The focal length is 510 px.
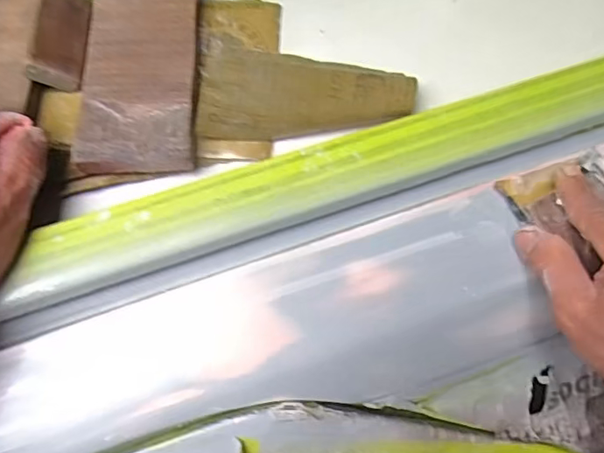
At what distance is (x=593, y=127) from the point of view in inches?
14.76

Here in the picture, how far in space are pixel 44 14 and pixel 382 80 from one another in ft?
0.79

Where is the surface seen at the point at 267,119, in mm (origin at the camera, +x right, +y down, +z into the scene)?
(-24, -73, 351)

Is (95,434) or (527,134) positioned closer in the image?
(95,434)

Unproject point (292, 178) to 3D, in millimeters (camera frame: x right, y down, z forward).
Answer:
(-6, -31, 330)

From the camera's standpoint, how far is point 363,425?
0.35m

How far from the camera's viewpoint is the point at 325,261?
335 mm

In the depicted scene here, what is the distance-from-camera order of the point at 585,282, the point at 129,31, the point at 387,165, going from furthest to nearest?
1. the point at 129,31
2. the point at 387,165
3. the point at 585,282

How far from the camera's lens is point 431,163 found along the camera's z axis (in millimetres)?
340

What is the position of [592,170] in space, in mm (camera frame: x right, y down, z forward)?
(197, -38, 348)

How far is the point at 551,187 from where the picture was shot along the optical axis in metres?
0.35

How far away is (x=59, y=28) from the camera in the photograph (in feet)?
1.18

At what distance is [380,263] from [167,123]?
17.0 centimetres

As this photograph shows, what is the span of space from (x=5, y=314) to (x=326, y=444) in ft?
0.72

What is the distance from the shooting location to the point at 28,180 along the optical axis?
0.30 m

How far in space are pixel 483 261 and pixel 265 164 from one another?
0.16 meters

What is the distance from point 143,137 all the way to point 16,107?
0.09 m

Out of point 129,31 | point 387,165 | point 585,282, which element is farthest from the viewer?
point 129,31

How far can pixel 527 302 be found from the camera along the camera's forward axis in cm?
35.3

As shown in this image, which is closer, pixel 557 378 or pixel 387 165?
pixel 387 165

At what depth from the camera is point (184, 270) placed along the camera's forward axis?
325mm

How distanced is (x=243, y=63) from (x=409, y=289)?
18.6cm
